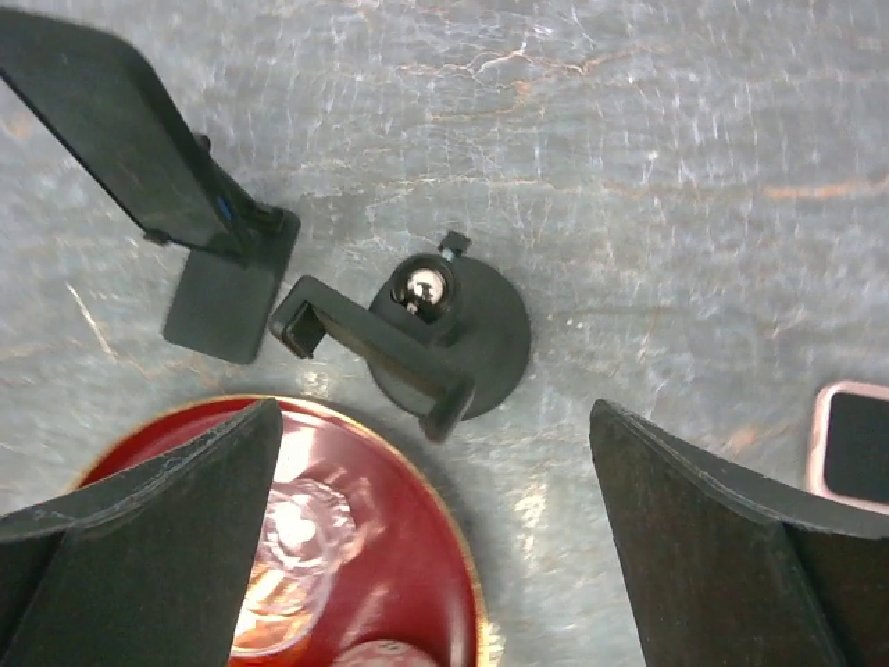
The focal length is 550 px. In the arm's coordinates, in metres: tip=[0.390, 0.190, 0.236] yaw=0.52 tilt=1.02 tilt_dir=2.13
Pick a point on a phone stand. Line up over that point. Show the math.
Phone stand: at (88, 84)
Spot straight below the gripper: (442, 411)
Offset right in the image: about -0.138 m
Offset up in the image: about 0.127 m
Image right, in the arm's axes = (cos(yaw), sin(yaw)) = (cos(0.52), sin(0.52)) = (0.868, 0.497)
Image up, in the arm's axes = (-sin(yaw), cos(yaw)) = (-0.497, 0.868)
Move = offset right * image right + offset up * image up = -0.138 * (0.868, 0.497) + 0.127 * (-0.497, 0.868) = (-0.183, 0.042) m
Target = tip + move = (0.390, 0.190) + (-0.183, 0.042) = (0.207, 0.232) m
Length of the move = sqrt((-0.183)^2 + 0.042^2) = 0.188 m
Lined up before moving (within 0.02 m)? 0.188 >= 0.02, so no
